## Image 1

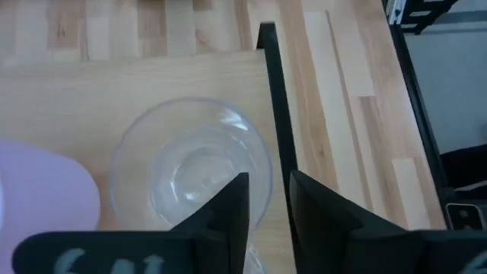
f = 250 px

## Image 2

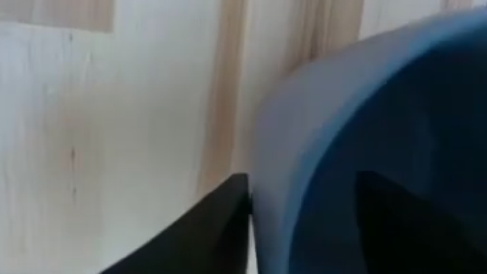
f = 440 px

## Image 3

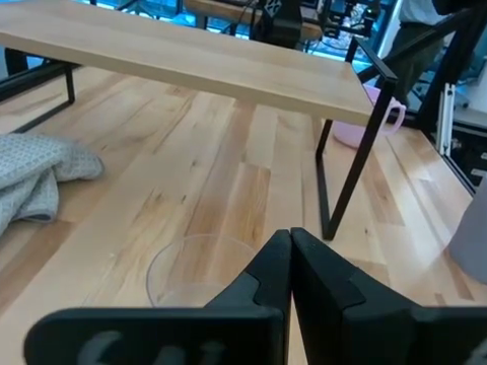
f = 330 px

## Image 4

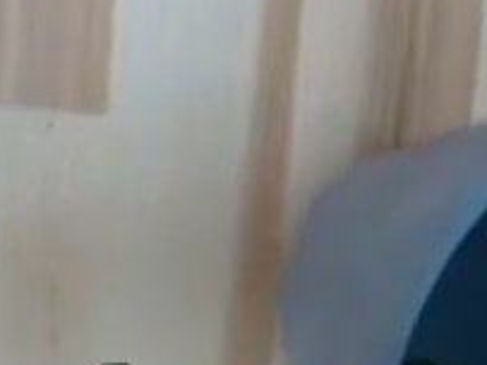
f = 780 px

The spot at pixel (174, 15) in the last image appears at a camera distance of 7.2 in.
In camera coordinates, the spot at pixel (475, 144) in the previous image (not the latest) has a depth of 28.1 in.
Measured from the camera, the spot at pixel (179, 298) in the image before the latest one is 10.5 in away.
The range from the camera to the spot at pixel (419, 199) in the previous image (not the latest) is 18.4 in.
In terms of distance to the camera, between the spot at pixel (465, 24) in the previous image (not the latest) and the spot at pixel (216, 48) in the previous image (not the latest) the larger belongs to the spot at pixel (465, 24) in the previous image (not the latest).
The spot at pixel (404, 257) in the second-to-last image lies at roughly 14.1 in from the camera.
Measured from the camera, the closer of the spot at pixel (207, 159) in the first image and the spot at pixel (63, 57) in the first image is the spot at pixel (207, 159) in the first image.
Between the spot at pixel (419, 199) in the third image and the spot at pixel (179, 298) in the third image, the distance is 14.7 in.
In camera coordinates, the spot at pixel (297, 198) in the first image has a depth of 3.6 in.
